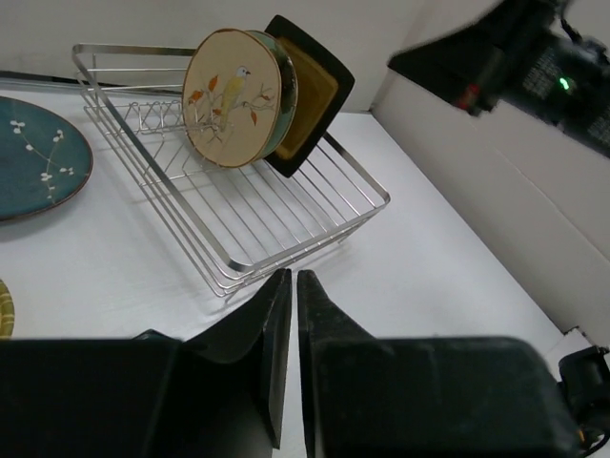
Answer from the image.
How much farther off is the spot at pixel (x=436, y=209) than the spot at pixel (x=344, y=306)? Measure in cm. Just the number.

29.9

In three-dimensional space, how far apart are the spot at pixel (x=344, y=306) and the spot at pixel (x=488, y=165)? Measure in cm. Just the number.

54.3

Measure how far the spot at pixel (x=147, y=285) and the spot at pixel (x=436, y=209) are from each other. Measure in cm. Just the number.

63.7

Give me the range from the camera to the spot at pixel (x=505, y=151). Measure in cm. Just the number.

81.4

what is the distance from camera to the spot at pixel (x=488, y=165) minus the distance to the spot at pixel (x=248, y=344)
Measure in cm. Just the number.

77.5

